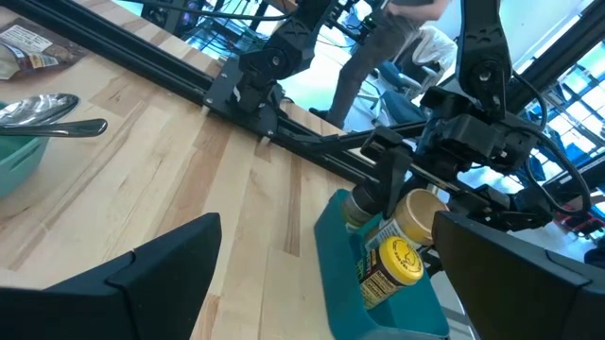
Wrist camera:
camera view, up or down, to get the fingers pointed at the yellow-lidded bottle located at <391, 268>
down
If the end effector travels 210 millimeters straight along where it's pointed, does it stop short of the yellow-lidded bottle located at <391, 268>? Write 1 for yes and 0 for no.
0
How far off is the metal spoon located at <43, 109> from the fingertips in each gripper direction in mm? Leave out the unit. Positive means right and down and forward.
-223, -20, 151
L/R offset to the yellow-lidded bottle located at <391, 268> from the tips in mm? Leave out the unit. Count right as positive.
76
